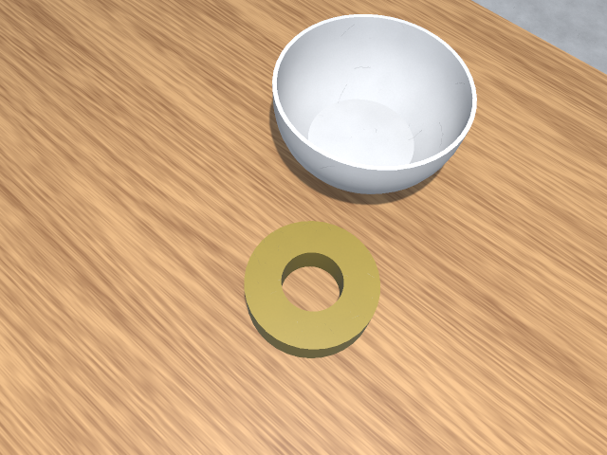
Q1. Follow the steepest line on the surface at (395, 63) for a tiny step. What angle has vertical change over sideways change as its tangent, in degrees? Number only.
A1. 70

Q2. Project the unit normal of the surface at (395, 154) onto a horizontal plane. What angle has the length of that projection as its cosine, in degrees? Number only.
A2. 90

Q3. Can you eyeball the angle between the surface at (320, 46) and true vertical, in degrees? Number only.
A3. 8

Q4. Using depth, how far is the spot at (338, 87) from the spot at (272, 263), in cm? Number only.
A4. 14

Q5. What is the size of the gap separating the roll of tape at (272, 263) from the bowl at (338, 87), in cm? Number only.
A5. 2

